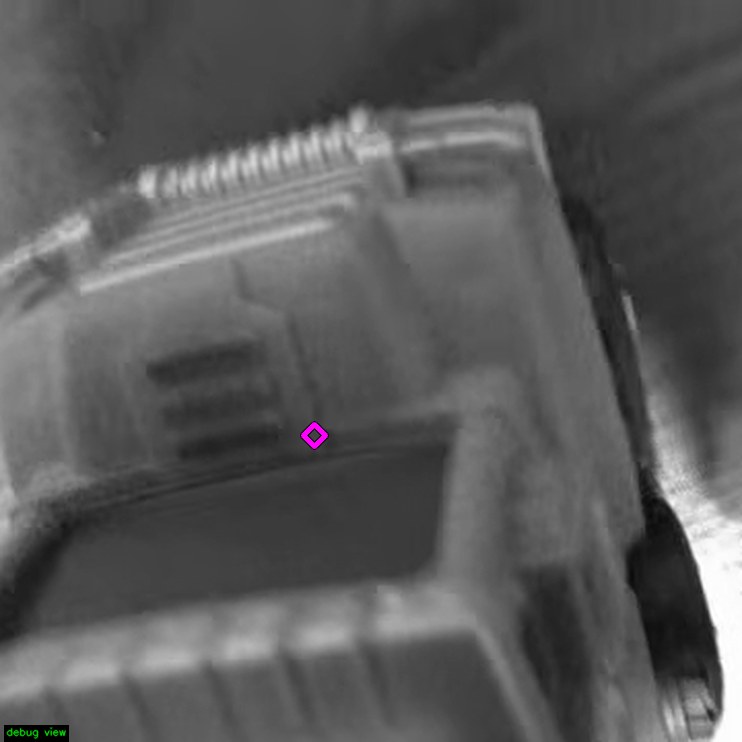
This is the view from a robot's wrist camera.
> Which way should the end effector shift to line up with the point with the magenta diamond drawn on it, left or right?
left
